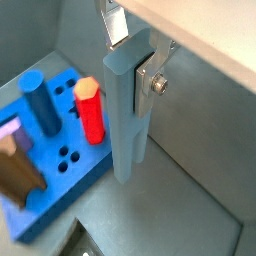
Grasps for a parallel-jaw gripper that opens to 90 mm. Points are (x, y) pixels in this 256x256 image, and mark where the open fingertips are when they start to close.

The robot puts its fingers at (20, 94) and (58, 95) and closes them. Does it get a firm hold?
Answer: Yes

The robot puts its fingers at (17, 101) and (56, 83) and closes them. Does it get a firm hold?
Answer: Yes

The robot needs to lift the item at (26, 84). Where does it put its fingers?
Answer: [[21, 108], [54, 88]]

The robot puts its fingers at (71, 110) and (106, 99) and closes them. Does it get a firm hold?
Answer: Yes

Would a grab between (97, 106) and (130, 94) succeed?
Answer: No

